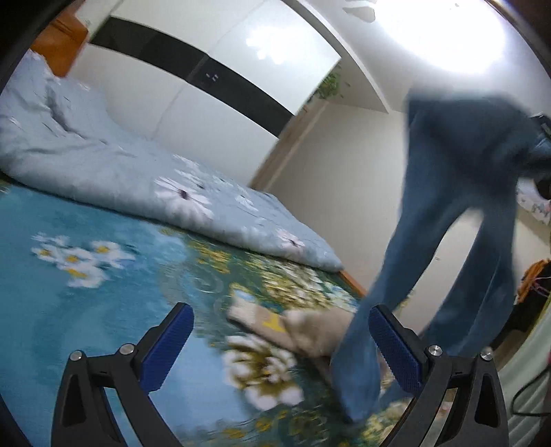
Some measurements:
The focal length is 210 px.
- For this photo, is pixel (340, 291) or pixel (282, 65) closer to the camera? Use a full sentence.
- Looking at pixel (340, 291) and pixel (282, 65), the camera sits closer to pixel (340, 291).
- What's the camera depth reading for pixel (253, 177)? Tell me briefly.
- In camera coordinates, pixel (253, 177) has a depth of 6.6 feet.
- What depth does the camera see pixel (152, 140) at? Tell me briefly.
- The depth at pixel (152, 140) is 4.3 feet.
- What's the camera depth reading for pixel (249, 334)? Tell me briefly.
- The depth at pixel (249, 334) is 1.2 feet.
- Say which is nearer to the lens: pixel (316, 257) or pixel (301, 173). Use a full sentence.
- Between pixel (301, 173) and pixel (316, 257), the nearer to the camera turns out to be pixel (316, 257).
